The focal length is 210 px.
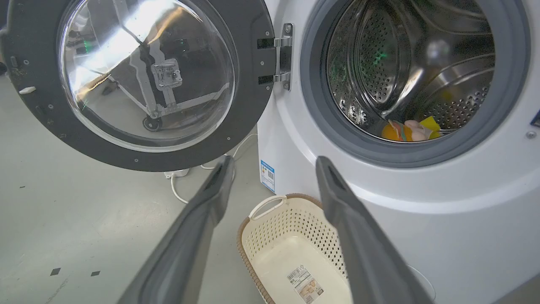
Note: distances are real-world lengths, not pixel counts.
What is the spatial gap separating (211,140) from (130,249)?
439 mm

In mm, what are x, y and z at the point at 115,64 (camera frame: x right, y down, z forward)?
(-246, -137, 321)

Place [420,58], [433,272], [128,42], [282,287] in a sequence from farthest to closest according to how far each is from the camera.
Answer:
[420,58]
[282,287]
[433,272]
[128,42]

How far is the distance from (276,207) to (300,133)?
8.07 inches

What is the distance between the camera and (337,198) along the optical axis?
0.263ft

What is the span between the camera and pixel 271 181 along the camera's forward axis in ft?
2.313

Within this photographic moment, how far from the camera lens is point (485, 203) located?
0.904ft

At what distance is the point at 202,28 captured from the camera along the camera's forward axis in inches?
12.20

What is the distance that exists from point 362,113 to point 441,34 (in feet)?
0.965

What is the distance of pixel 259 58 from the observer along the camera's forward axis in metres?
0.424

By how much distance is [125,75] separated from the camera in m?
0.330

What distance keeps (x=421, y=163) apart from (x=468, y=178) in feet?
0.207

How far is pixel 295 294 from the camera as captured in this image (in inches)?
19.36

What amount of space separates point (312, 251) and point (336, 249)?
0.081 metres

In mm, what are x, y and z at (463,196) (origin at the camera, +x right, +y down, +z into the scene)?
(298, 71, 303)

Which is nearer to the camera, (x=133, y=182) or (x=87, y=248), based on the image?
(x=87, y=248)

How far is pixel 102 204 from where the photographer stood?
2.437 ft

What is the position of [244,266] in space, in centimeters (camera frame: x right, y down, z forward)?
(-6.7, 31.3, 55.3)

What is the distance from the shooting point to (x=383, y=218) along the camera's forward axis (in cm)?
41.2

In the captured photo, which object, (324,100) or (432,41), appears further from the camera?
(432,41)

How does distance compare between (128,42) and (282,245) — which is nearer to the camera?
(128,42)

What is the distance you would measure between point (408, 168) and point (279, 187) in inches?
15.41

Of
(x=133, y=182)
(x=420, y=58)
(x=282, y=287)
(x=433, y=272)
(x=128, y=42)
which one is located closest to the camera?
(x=128, y=42)
